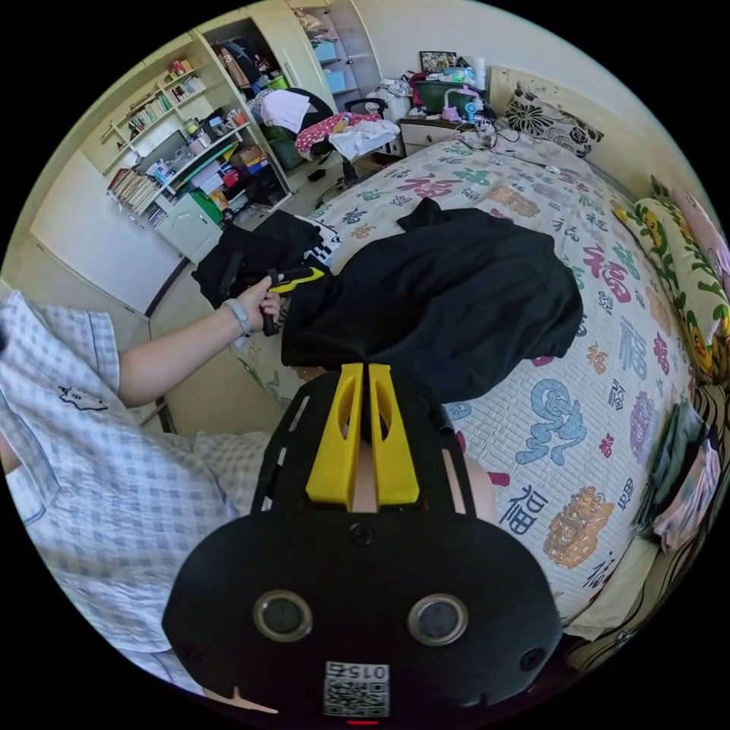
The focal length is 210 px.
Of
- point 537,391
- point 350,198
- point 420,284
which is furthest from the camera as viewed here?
point 350,198

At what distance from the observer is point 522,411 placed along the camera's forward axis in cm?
34.6

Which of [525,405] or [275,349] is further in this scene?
[275,349]

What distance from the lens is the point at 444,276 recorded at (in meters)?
0.470

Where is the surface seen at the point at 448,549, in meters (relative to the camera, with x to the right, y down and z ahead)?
(0.022, 0.045, 0.040)

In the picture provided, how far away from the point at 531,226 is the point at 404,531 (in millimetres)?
848

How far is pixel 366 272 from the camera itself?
516 mm

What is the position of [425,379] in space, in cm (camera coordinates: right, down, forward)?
(12.3, 2.0, 40.6)

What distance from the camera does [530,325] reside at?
378 millimetres

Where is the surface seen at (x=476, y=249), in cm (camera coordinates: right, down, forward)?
(30.5, -31.8, 47.3)

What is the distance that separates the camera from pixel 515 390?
0.361m

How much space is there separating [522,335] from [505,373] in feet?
0.316

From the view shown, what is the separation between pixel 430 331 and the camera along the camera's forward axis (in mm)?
433

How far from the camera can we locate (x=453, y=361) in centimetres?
40.5

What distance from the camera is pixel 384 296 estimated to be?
488mm

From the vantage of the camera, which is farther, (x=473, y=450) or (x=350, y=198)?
(x=350, y=198)

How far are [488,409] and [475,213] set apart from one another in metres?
0.587

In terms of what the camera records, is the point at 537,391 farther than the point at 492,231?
No

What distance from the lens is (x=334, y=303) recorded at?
0.498 metres

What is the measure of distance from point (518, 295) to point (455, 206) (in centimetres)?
39.8

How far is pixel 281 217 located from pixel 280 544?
2.522 feet

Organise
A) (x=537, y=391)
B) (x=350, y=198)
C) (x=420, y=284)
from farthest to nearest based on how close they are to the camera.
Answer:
(x=350, y=198)
(x=420, y=284)
(x=537, y=391)

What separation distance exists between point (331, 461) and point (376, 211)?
2.615 feet
